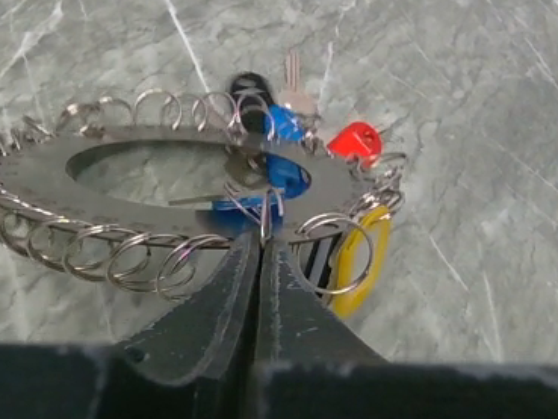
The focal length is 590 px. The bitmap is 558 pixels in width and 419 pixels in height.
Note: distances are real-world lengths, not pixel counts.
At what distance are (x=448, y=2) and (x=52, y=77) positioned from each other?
0.864 ft

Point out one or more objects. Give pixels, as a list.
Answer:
- keyring (34,174)

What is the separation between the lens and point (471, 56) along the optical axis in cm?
36.7

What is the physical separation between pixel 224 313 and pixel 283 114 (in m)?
0.199

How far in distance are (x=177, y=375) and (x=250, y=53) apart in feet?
0.885

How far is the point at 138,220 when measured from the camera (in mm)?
160

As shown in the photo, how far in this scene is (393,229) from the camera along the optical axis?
281 millimetres

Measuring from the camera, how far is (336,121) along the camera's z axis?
307 millimetres

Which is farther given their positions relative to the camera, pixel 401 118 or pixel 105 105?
pixel 401 118

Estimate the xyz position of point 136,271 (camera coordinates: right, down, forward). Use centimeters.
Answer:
(-3.9, 1.7, 16.3)

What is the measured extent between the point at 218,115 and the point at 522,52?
22.3 centimetres

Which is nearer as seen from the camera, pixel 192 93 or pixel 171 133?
pixel 171 133

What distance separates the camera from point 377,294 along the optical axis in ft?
0.854

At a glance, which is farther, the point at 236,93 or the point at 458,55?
the point at 458,55

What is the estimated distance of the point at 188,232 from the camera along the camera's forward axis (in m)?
0.157

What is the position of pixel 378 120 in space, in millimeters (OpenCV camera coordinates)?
(54, -48, 316)

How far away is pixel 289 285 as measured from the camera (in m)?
0.110

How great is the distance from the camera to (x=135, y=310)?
22.9 cm
